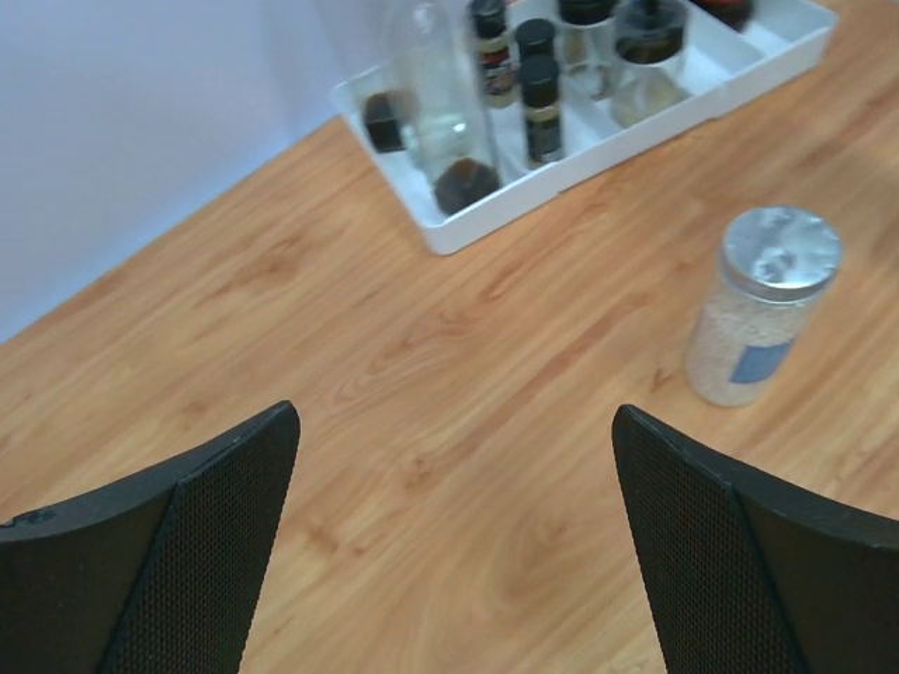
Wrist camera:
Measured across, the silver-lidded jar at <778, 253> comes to 0.054 m.
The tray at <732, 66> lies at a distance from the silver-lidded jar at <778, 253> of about 0.381 m.
